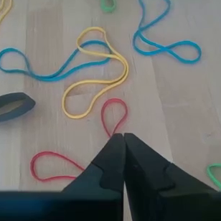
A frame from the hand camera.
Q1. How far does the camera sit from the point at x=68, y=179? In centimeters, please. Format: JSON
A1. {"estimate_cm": 20.9}

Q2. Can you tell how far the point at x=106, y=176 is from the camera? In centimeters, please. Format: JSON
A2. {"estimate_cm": 6.6}

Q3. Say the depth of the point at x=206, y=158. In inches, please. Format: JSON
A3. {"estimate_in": 8.0}

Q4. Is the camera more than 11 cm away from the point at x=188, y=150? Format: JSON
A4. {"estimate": true}

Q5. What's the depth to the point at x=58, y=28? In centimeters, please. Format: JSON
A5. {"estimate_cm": 27.8}

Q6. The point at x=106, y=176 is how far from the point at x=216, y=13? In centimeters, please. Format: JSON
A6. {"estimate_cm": 25.8}

